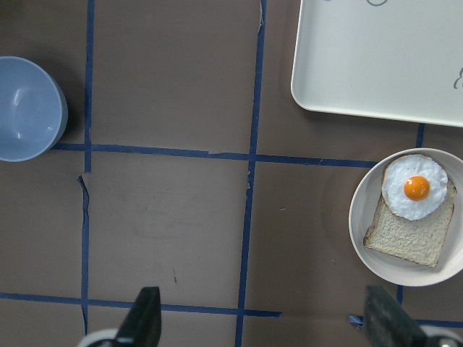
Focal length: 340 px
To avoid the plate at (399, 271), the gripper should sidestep left.
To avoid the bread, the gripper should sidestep left.
